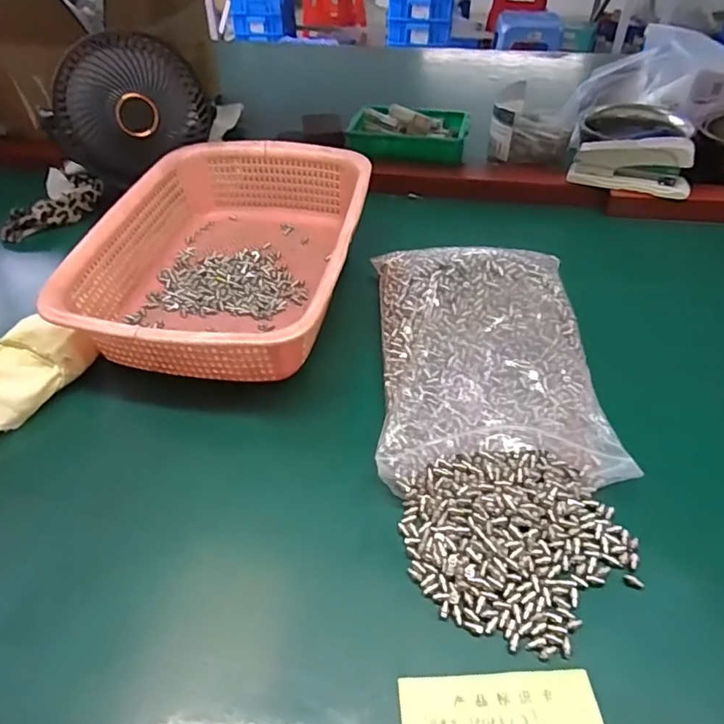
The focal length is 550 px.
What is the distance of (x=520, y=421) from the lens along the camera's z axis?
0.387 m

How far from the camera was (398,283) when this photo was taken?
46.9cm

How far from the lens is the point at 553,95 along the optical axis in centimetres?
70.9

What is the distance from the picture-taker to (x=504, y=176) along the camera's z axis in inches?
27.89

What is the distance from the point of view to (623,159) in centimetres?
60.7

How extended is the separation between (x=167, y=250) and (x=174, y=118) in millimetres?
178

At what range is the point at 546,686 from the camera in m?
0.278

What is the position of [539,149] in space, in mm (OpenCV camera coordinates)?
(215, -257, 666)

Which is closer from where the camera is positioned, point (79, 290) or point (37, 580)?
point (37, 580)

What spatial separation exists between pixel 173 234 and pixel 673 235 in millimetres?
563

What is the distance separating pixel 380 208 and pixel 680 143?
333 millimetres

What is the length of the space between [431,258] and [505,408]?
0.147 meters

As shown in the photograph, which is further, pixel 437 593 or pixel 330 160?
pixel 330 160

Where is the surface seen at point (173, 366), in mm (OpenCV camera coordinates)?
(-144, 3, 422)

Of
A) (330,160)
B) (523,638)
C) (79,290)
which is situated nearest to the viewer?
(523,638)

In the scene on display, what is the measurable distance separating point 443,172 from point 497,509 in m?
0.520

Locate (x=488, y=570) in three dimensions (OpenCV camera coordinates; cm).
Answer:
(7.3, 12.0, 31.7)

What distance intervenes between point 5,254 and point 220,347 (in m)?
0.589

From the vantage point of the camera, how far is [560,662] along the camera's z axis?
290 mm

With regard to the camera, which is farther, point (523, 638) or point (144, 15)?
point (144, 15)

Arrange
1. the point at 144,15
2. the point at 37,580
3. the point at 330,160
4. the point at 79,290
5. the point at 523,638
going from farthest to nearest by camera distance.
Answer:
1. the point at 144,15
2. the point at 330,160
3. the point at 79,290
4. the point at 37,580
5. the point at 523,638

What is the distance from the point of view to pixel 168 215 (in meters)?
0.572

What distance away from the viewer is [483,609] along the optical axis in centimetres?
30.5
